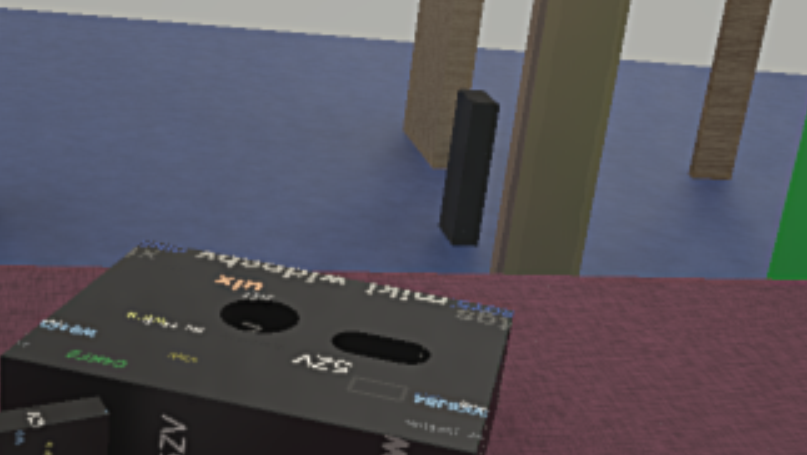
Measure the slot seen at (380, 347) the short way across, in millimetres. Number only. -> 24
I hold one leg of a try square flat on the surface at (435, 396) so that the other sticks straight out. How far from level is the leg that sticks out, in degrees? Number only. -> 90
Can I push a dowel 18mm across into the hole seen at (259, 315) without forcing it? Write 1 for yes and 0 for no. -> 1
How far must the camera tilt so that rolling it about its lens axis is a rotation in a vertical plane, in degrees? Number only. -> 20
